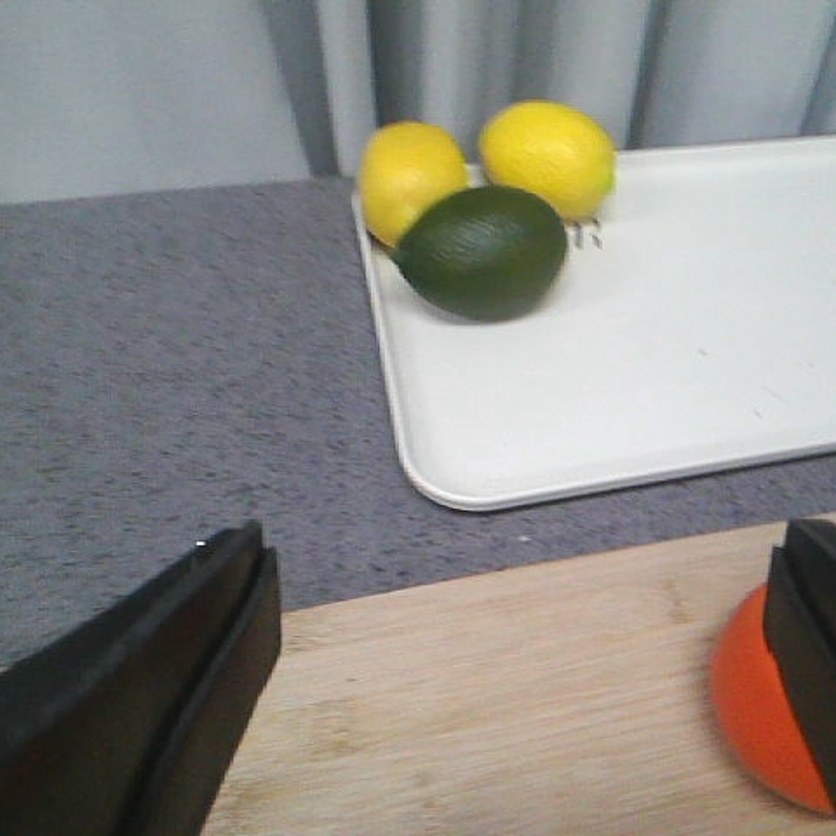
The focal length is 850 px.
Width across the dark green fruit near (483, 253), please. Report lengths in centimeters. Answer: 7.5 cm
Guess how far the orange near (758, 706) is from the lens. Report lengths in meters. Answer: 0.251 m
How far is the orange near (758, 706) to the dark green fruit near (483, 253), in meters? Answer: 0.237 m
